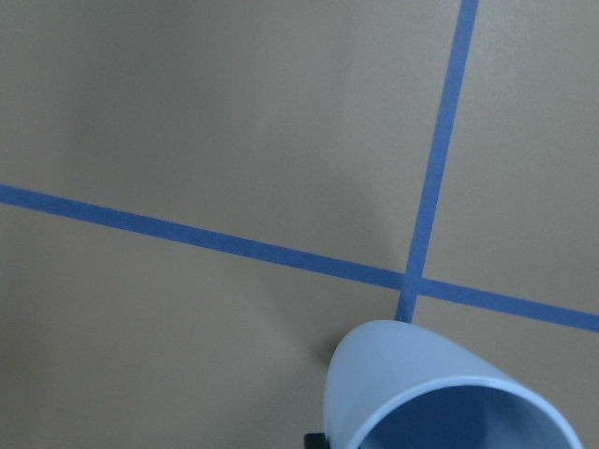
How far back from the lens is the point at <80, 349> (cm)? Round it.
24 centimetres
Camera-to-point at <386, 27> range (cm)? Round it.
24 centimetres
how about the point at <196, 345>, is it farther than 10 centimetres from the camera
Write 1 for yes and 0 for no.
1
